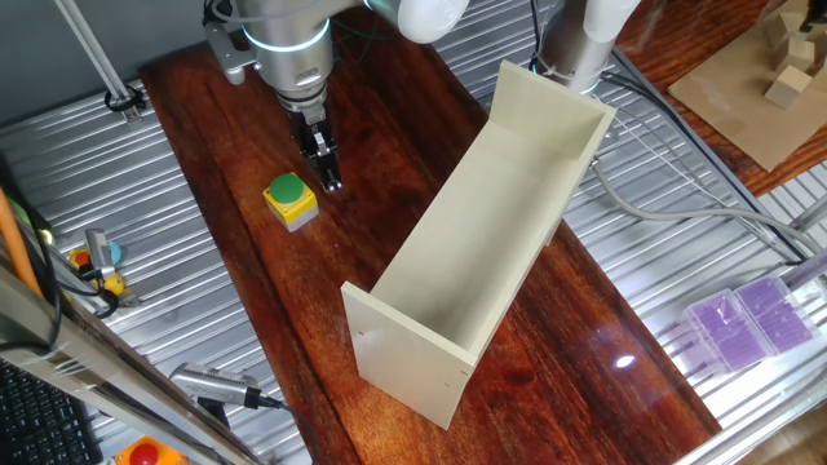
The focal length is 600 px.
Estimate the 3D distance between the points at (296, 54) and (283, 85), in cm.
5.4
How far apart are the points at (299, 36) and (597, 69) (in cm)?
58.2
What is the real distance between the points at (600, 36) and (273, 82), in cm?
53.6
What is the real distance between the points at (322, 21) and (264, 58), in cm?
8.2
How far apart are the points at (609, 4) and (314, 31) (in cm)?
46.4
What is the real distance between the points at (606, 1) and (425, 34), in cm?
37.9
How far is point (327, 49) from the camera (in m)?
0.72
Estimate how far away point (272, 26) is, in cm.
64.5
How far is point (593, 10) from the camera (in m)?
0.89
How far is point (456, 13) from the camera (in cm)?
64.9
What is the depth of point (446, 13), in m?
0.64
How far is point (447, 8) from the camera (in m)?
0.63
